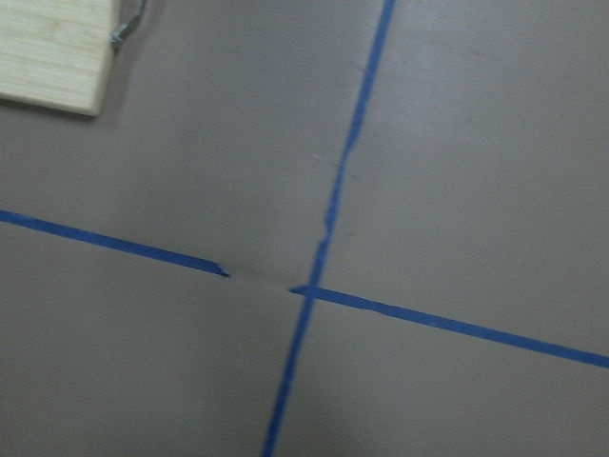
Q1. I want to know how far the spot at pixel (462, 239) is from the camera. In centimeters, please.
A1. Roughly 38.8 centimeters

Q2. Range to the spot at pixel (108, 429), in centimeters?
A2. Roughly 38.0 centimeters

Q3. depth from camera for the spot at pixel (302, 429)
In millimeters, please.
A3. Roughly 380 millimeters

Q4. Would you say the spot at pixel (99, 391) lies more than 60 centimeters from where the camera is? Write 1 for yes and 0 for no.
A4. 0

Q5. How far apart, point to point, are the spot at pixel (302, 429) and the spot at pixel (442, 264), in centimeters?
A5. Roughly 18.8 centimeters

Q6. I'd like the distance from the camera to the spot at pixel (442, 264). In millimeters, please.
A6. Roughly 387 millimeters

